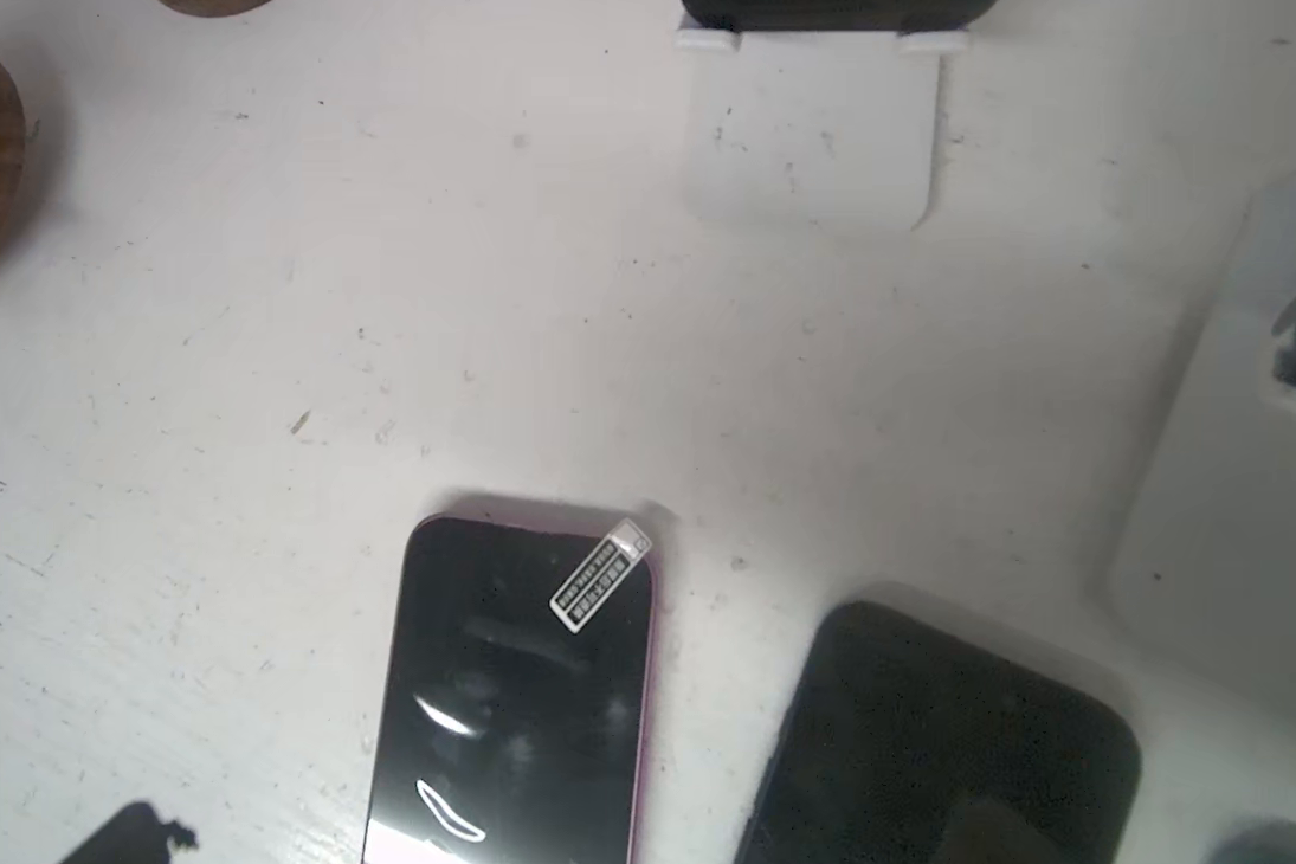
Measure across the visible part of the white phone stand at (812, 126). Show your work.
Actual size ≈ 6.5 cm
Opposite edges: (689, 122), (934, 131)
Size in pixels = √((934 - 689)² + (131 - 122)²) = 245 px
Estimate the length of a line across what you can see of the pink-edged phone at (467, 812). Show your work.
Actual size ≈ 7.3 cm
Opposite edges: (369, 805), (637, 826)
Size in pixels = √((637 - 369)² + (826 - 805)²) = 269 px
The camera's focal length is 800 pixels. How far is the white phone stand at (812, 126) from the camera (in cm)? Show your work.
Depth = focal length × actual size / size in pixels = 800 × 6.5 / 245 = 21.2 cm
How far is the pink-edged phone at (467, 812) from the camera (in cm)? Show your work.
Depth = focal length × actual size / size in pixels = 800 × 7.3 / 269 = 21.7 cm
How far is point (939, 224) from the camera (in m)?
0.215
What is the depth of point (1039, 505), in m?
0.197
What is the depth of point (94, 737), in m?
0.245
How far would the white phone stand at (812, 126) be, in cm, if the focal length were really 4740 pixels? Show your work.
Depth = focal length × actual size / size in pixels = 4740 × 6.5 / 245 = 125.8 cm
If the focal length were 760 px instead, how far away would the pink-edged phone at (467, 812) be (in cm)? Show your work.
Depth = focal length × actual size / size in pixels = 760 × 7.3 / 269 = 20.6 cm
